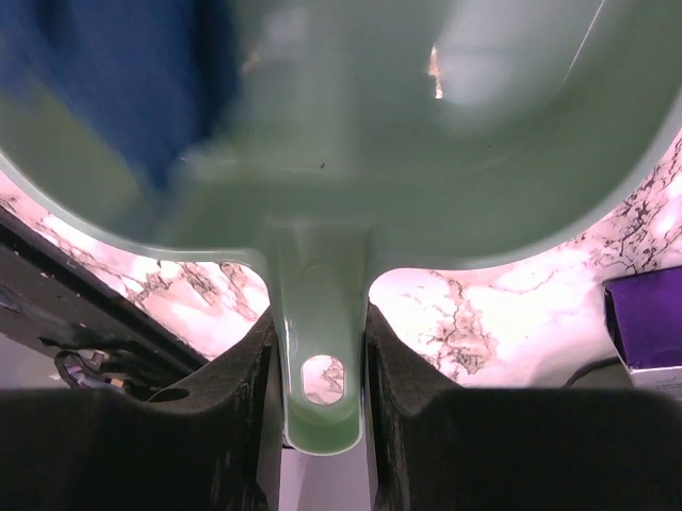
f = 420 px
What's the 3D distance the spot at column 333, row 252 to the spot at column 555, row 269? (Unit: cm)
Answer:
Somewhere around 12.0 centimeters.
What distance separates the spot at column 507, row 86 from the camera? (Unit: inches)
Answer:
About 4.0 inches.
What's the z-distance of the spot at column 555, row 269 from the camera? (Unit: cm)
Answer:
Around 18.0 centimeters.
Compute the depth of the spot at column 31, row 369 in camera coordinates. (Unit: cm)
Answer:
It's roughly 43.1 centimeters from the lens.
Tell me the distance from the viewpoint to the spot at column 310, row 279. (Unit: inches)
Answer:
Somewhere near 4.2 inches.
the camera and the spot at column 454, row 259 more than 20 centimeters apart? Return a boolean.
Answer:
false
